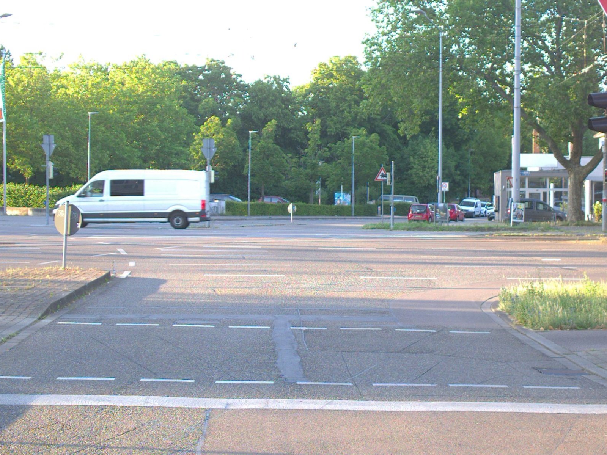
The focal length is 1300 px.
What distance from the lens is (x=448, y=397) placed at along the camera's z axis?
10.9 metres

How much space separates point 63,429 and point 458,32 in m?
57.7

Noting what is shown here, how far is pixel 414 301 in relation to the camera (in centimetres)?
2055

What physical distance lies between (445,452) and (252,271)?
18.1m

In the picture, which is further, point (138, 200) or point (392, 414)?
point (138, 200)

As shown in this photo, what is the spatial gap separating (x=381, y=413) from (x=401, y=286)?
1386 centimetres

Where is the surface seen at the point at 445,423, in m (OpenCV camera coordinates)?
(1.03, 1.42, 9.46)

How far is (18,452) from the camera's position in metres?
8.14

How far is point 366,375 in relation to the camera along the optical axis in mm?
12220

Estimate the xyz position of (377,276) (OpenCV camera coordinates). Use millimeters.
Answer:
(1464, 963, 25726)

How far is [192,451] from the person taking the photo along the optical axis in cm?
831

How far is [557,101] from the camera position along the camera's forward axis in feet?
204

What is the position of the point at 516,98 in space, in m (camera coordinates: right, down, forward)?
(11.51, -6.97, 70.28)

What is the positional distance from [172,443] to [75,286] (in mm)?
11793

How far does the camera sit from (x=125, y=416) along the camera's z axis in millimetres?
9548

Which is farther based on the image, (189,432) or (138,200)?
(138,200)

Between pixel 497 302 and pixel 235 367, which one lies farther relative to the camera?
pixel 497 302

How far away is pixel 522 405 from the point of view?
1061 cm

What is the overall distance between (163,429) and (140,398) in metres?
1.45

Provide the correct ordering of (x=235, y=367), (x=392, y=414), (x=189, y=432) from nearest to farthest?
(x=189, y=432), (x=392, y=414), (x=235, y=367)

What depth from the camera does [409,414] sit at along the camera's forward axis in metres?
9.82

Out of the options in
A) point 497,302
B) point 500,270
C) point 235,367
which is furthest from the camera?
point 500,270

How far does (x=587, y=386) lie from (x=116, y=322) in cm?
665
